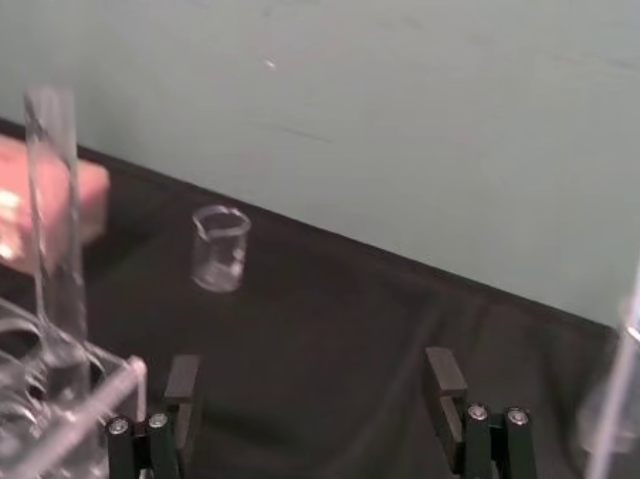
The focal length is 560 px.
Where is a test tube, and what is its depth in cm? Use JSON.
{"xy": [53, 196], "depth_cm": 21.6}
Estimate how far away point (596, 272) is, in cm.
68.8
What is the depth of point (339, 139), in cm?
77.6
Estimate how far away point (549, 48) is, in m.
0.627
